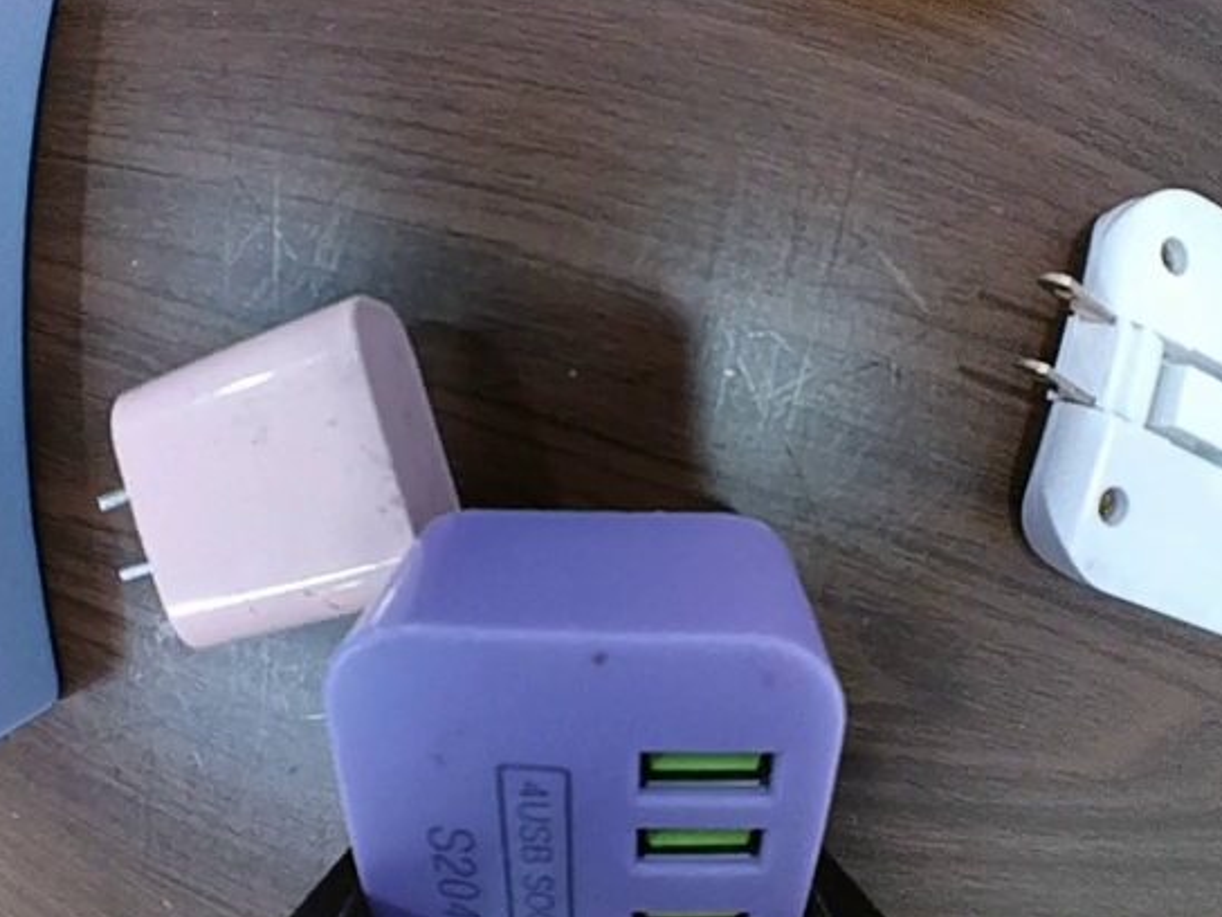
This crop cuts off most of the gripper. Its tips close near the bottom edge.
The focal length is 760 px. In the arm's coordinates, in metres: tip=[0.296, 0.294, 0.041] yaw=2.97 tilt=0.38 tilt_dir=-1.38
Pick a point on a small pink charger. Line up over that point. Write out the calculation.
Small pink charger: pixel (275, 477)
Going straight down, the gripper lands at: (577, 879)
Offset right in the image ≈ -0.039 m
Offset up in the image ≈ 0.054 m
Image right, in the arm's axes = (cos(yaw), sin(yaw)) = (cos(2.97), sin(2.97)) = (-0.985, 0.171)
Image up, in the arm's axes = (-sin(yaw), cos(yaw)) = (-0.171, -0.985)
Move = offset right × image right + offset up × image up = -0.039 × (-0.985, 0.171) + 0.054 × (-0.171, -0.985) = (0.029, -0.060) m
Goal = tip + move = (0.296, 0.294) + (0.029, -0.060) = (0.325, 0.234) m
Distance to move = √(0.029² + (-0.060)²) = 0.067 m
Lined up to begin with (within 0.02 m)? 0.067 ≥ 0.02, so no
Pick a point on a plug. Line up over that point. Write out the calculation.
Plug: pixel (589, 747)
Going straight down, the gripper lands at: (577, 879)
Offset right in the image ≈ 0.006 m
Offset up in the image ≈ 0.032 m
Image right, in the arm's axes = (cos(yaw), sin(yaw)) = (cos(2.97), sin(2.97)) = (-0.985, 0.171)
Image up, in the arm's axes = (-sin(yaw), cos(yaw)) = (-0.171, -0.985)
Move = offset right × image right + offset up × image up = 0.006 × (-0.985, 0.171) + 0.032 × (-0.171, -0.985) = (-0.011, -0.030) m
Goal = tip + move = (0.296, 0.294) + (-0.011, -0.030) = (0.285, 0.264) m
Distance to move = √((-0.011)² + (-0.030)²) = 0.032 m
Lined up to begin with (within 0.02 m)? 0.032 ≥ 0.02, so no
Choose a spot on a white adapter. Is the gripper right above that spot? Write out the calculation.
White adapter: pixel (1162, 443)
Going straight down, the gripper lands at: (577, 879)
Offset right in the image ≈ 0.089 m
Offset up in the image ≈ 0.057 m
Image right, in the arm's axes = (cos(yaw), sin(yaw)) = (cos(2.97), sin(2.97)) = (-0.985, 0.171)
Image up, in the arm's axes = (-sin(yaw), cos(yaw)) = (-0.171, -0.985)
Move = offset right × image right + offset up × image up = 0.089 × (-0.985, 0.171) + 0.057 × (-0.171, -0.985) = (-0.097, -0.041) m
Goal = tip + move = (0.296, 0.294) + (-0.097, -0.041) = (0.199, 0.253) m
Distance to move = √((-0.097)² + (-0.041)²) = 0.105 m
Lined up (within 0.02 m)? 0.105 ≥ 0.02, so no
